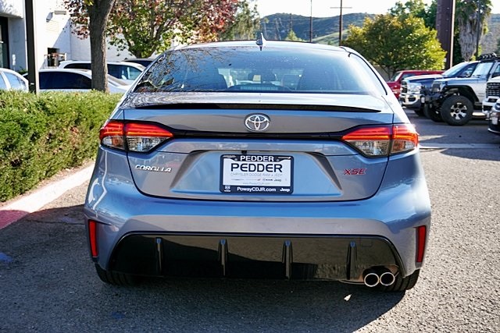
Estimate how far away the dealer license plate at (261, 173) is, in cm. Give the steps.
Edges: (220, 173), (293, 174)
True size ≈ 31.2 cm
Size in the image = √((293 − 220)² + (174 − 173)²) = 73 px
Focal length ≈ 620 px
Distance = focal length × true size / size in the image = 620 × 31.2 / 73 = 265.0 cm
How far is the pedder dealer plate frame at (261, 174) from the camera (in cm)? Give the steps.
Edges: (220, 173), (293, 174)
True size ≈ 31.0 cm
Size in the image = √((293 − 220)² + (174 − 173)²) = 73 px
Distance = focal length × true size / size in the image = 620 × 31.0 / 73 = 263.3 cm
